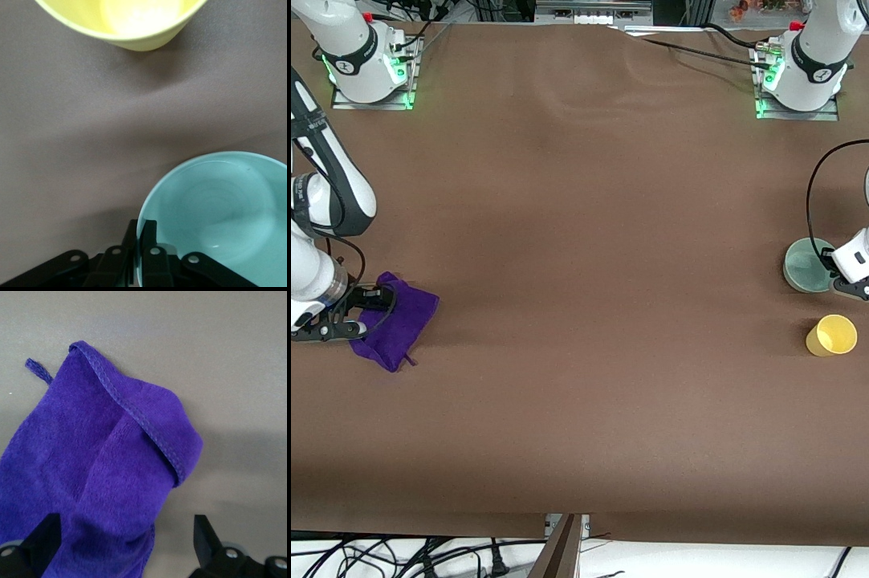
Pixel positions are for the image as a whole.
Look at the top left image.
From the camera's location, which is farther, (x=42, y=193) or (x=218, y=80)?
(x=42, y=193)

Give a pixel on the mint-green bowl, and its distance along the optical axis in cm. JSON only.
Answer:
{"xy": [233, 221], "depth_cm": 17.4}

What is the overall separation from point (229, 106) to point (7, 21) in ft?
0.51

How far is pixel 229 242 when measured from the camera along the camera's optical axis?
176 mm

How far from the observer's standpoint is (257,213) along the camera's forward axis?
169 mm

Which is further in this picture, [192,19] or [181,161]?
[181,161]

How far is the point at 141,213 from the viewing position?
5.62 inches

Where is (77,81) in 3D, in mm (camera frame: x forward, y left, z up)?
(160, 45, 43)

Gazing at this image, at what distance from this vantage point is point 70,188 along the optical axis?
17.9cm

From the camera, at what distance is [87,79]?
6.29 inches

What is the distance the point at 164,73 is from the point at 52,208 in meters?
0.13

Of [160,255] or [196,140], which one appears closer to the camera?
[160,255]

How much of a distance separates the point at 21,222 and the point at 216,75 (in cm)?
18.6

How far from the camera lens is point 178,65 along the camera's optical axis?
0.15m

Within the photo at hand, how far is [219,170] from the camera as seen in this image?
166 mm

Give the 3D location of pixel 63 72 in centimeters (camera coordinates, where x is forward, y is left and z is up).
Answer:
(16.0, 5.4, 4.8)

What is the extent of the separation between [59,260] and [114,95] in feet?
0.34

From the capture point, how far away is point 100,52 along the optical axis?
0.15 metres
